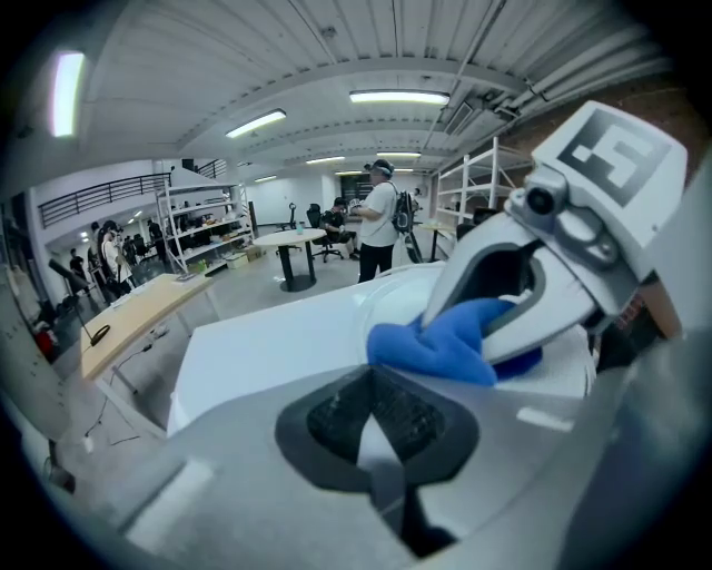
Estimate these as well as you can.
Q1. How far away from the viewer does the point at <476, 149> sit (m)? A rough figure will do. Digits only.
A1. 2.7

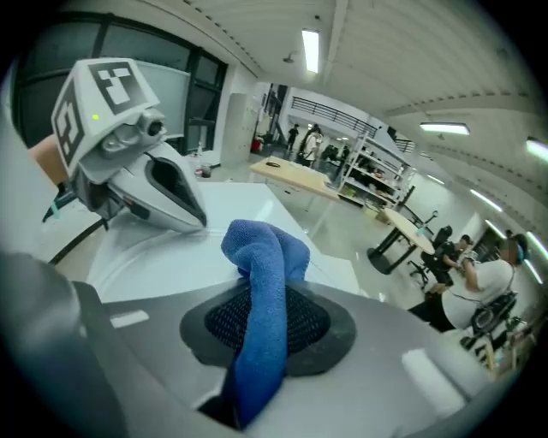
Q2. How far away from the viewer does the point at <301, 196> sit (m)? A rough figure will do. Digits only.
A2. 2.8

